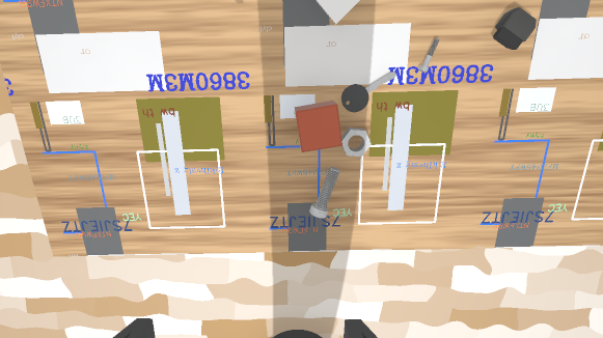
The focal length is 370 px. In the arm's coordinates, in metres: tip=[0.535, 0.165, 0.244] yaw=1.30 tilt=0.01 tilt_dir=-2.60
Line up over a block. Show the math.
Block: pixel (319, 125)
Going straight down, the gripper lands at: (275, 144)
Gap right in the picture ≈ 0.041 m
Gap up in the picture ≈ 0.025 m
Picture right, in the arm's axes = (cos(yaw), sin(yaw)) = (cos(1.30), sin(1.30)) = (0.267, 0.964)
Picture up, in the arm's axes = (-sin(yaw), cos(yaw)) = (-0.964, 0.267)
Move = gap right * picture right + gap up * picture up = 0.041 * (0.267, 0.964) + 0.025 * (-0.964, 0.267) = (-0.013, 0.046) m
Goal = tip + move = (0.535, 0.165) + (-0.013, 0.046) = (0.522, 0.211) m
Distance to move = sqrt((-0.013)^2 + 0.046^2) = 0.048 m
Lined up before moving (within 0.02 m)? 0.048 >= 0.02, so no
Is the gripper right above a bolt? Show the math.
Bolt: pixel (325, 194)
Going straight down, the gripper lands at: (275, 144)
Gap right in the picture ≈ 0.052 m
Gap up in the picture ≈ -0.049 m
Picture right, in the arm's axes = (cos(yaw), sin(yaw)) = (cos(1.30), sin(1.30)) = (0.267, 0.964)
Picture up, in the arm's axes = (-sin(yaw), cos(yaw)) = (-0.964, 0.267)
Move = gap right * picture right + gap up * picture up = 0.052 * (0.267, 0.964) + (-0.049) * (-0.964, 0.267) = (0.061, 0.037) m
Goal = tip + move = (0.535, 0.165) + (0.061, 0.037) = (0.596, 0.202) m
Distance to move = sqrt(0.061^2 + 0.037^2) = 0.071 m
Lined up (within 0.02 m)? 0.071 >= 0.02, so no
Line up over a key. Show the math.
Key: pixel (361, 93)
Going straight down, the gripper lands at: (275, 144)
Gap right in the picture ≈ 0.084 m
Gap up in the picture ≈ 0.050 m
Picture right, in the arm's axes = (cos(yaw), sin(yaw)) = (cos(1.30), sin(1.30)) = (0.267, 0.964)
Picture up, in the arm's axes = (-sin(yaw), cos(yaw)) = (-0.964, 0.267)
Move = gap right * picture right + gap up * picture up = 0.084 * (0.267, 0.964) + 0.050 * (-0.964, 0.267) = (-0.026, 0.094) m
Goal = tip + move = (0.535, 0.165) + (-0.026, 0.094) = (0.509, 0.259) m
Distance to move = sqrt((-0.026)^2 + 0.094^2) = 0.098 m
Lined up before moving (within 0.02 m)? 0.098 >= 0.02, so no
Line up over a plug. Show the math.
Plug: pixel (514, 28)
Going straight down, the gripper lands at: (275, 144)
Gap right in the picture ≈ 0.208 m
Gap up in the picture ≈ 0.106 m
Picture right, in the arm's axes = (cos(yaw), sin(yaw)) = (cos(1.30), sin(1.30)) = (0.267, 0.964)
Picture up, in the arm's axes = (-sin(yaw), cos(yaw)) = (-0.964, 0.267)
Move = gap right * picture right + gap up * picture up = 0.208 * (0.267, 0.964) + 0.106 * (-0.964, 0.267) = (-0.047, 0.229) m
Goal = tip + move = (0.535, 0.165) + (-0.047, 0.229) = (0.488, 0.394) m
Distance to move = sqrt((-0.047)^2 + 0.229^2) = 0.234 m
Lined up before moving (within 0.02 m)? 0.234 >= 0.02, so no
